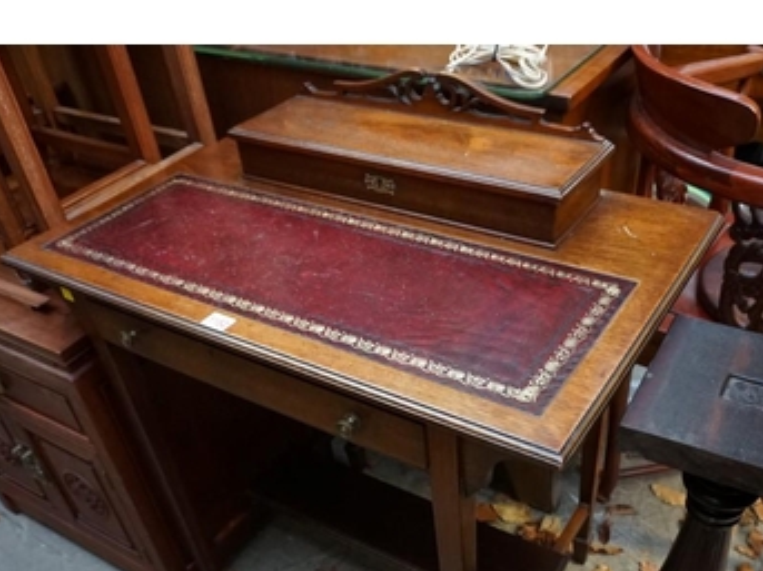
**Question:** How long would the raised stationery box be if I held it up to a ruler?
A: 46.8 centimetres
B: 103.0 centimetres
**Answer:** A

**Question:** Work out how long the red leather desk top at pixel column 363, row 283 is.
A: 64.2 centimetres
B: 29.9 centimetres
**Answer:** A

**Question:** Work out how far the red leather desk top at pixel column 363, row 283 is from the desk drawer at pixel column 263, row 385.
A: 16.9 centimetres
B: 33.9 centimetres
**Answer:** A

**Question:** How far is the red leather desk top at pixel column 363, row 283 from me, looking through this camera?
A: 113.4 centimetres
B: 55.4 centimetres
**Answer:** A

